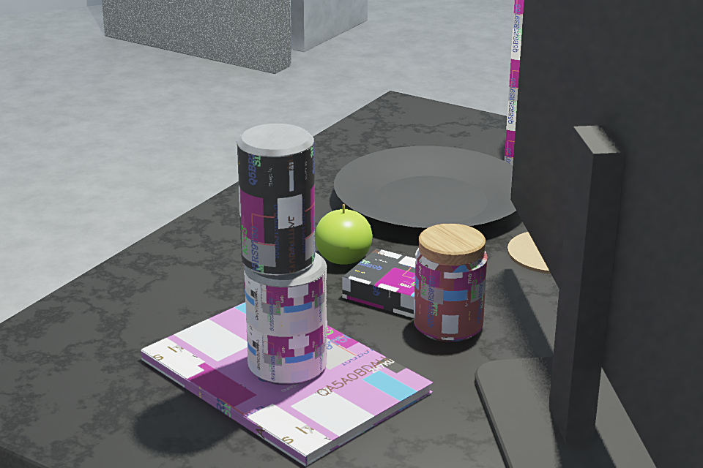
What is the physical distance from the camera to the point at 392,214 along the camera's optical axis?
4.957 feet

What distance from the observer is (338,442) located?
1.113m

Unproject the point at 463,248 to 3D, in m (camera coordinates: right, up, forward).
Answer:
(0.107, -0.014, 1.226)

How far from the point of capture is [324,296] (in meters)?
1.158

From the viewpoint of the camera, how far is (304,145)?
108.8 centimetres

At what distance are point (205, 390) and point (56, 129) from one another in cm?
253.0

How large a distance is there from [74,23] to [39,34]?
152 millimetres

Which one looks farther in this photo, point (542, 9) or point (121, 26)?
point (121, 26)

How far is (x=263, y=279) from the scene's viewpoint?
1.131 meters

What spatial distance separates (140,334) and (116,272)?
0.136m

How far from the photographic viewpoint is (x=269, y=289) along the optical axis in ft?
3.704

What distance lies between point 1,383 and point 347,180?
52.6cm

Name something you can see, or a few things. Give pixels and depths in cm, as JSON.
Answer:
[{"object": "jar", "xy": [449, 282], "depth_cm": 122.9}, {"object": "book", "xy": [290, 410], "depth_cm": 114.1}]

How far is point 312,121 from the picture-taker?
11.899 ft

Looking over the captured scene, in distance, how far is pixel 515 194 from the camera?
134.5 cm

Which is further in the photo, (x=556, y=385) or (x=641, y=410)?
(x=556, y=385)

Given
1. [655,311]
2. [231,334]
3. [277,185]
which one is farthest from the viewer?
[231,334]

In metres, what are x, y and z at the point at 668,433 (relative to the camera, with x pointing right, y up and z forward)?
(0.228, -0.144, 0.924)
